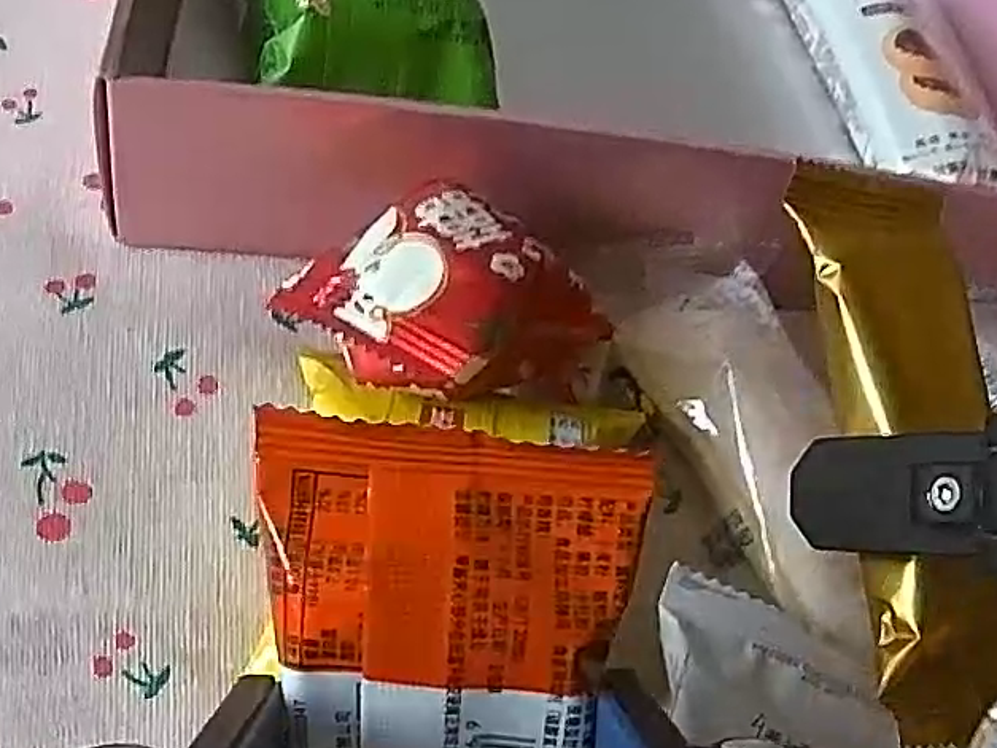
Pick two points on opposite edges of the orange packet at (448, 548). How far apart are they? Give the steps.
Physical span ≈ 3.1 cm
Edge pixels: (438, 690), (457, 425)
Span in the image = √((457 - 438)² + (690 - 425)²) = 266 px
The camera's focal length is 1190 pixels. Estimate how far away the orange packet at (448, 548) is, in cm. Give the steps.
Distance from the camera = focal length × physical span / span in the image = 1190 × 3.1 / 266 = 13.9 cm
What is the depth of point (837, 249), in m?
0.19
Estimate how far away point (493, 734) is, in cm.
13.9
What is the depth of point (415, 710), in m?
0.14
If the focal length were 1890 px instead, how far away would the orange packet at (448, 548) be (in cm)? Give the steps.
Distance from the camera = focal length × physical span / span in the image = 1890 × 3.1 / 266 = 22.0 cm
